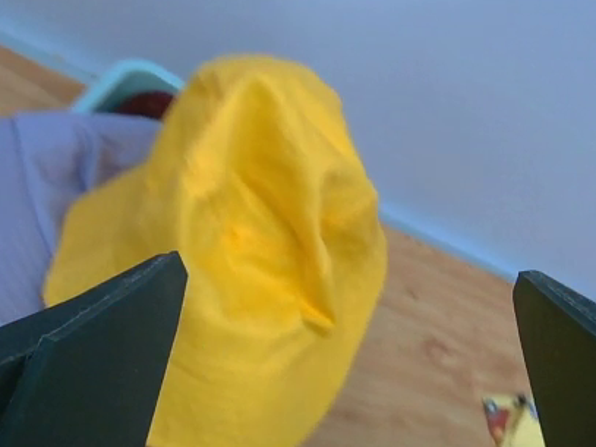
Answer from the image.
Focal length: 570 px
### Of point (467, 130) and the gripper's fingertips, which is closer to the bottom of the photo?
the gripper's fingertips

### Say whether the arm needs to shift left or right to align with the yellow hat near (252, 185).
left

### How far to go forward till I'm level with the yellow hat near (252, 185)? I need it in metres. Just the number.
0.112

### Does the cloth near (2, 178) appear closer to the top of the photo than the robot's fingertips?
yes

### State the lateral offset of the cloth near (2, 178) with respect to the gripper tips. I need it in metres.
left by 0.196

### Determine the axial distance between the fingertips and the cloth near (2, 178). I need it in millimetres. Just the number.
128

